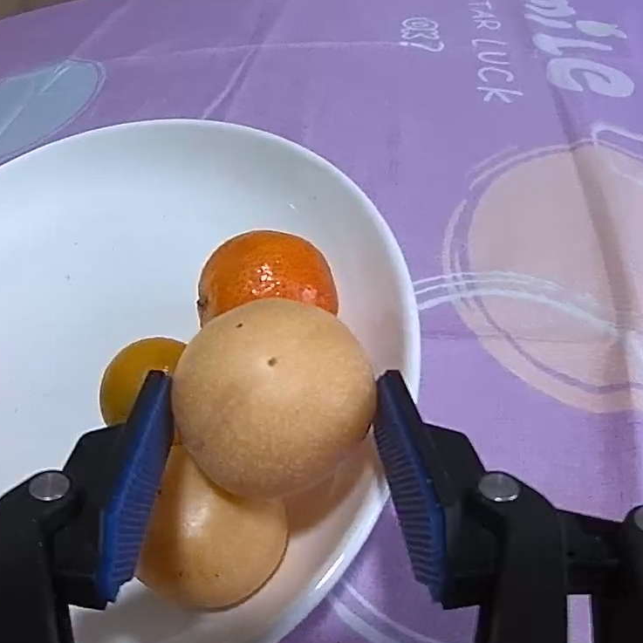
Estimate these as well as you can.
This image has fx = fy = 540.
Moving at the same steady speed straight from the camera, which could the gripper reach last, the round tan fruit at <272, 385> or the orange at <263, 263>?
the orange
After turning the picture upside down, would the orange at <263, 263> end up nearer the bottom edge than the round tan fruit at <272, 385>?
yes
